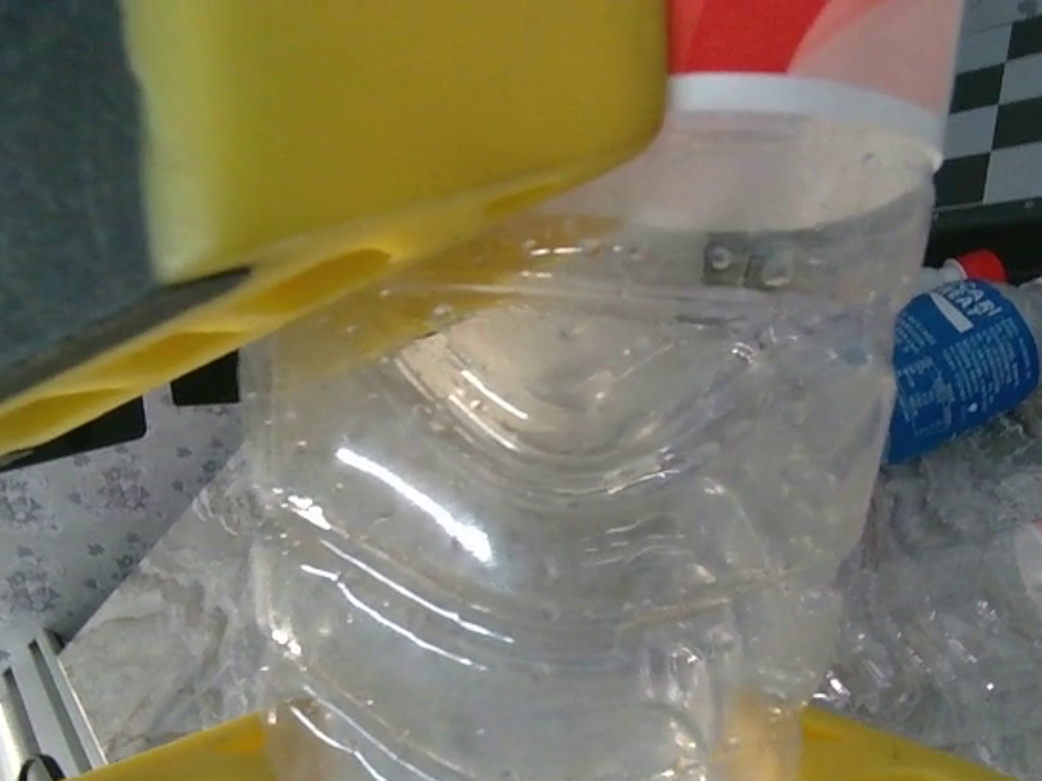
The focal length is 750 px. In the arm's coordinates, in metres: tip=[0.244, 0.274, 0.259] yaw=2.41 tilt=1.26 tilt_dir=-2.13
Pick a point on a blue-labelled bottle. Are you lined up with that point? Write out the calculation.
Blue-labelled bottle: at (978, 341)
Going straight down, the gripper lands at: (525, 739)
Gap right in the image ≈ 0.122 m
Gap up in the image ≈ 0.210 m
Image right, in the arm's axes = (cos(yaw), sin(yaw)) = (cos(2.41), sin(2.41)) = (-0.744, 0.668)
Image up, in the arm's axes = (-sin(yaw), cos(yaw)) = (-0.668, -0.744)
Move = gap right · image right + gap up · image up = 0.122 · (-0.744, 0.668) + 0.210 · (-0.668, -0.744) = (-0.231, -0.075) m
New position = tip + move = (0.244, 0.274) + (-0.231, -0.075) = (0.013, 0.199) m
Distance to move = √((-0.231)² + (-0.075)²) = 0.243 m
Lined up (within 0.02 m)? 0.243 ≥ 0.02, so no
